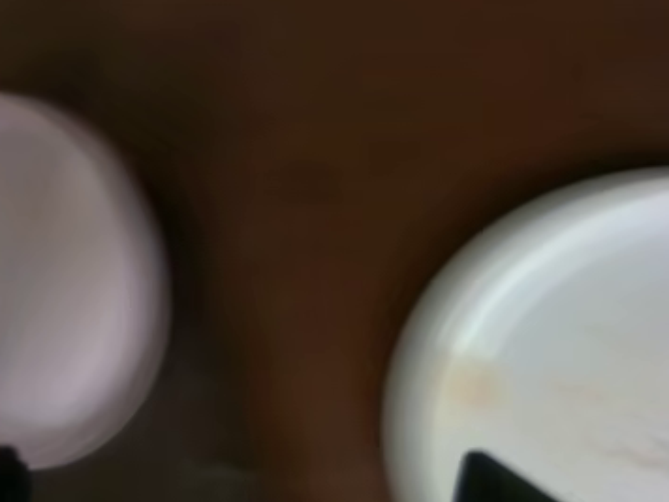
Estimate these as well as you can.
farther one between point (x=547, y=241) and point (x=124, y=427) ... Point (x=124, y=427)
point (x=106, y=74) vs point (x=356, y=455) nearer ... Point (x=356, y=455)
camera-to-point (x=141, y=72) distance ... 30 cm
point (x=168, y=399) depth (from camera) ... 28 cm
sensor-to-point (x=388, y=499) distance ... 26 cm
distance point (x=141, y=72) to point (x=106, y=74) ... 2 cm
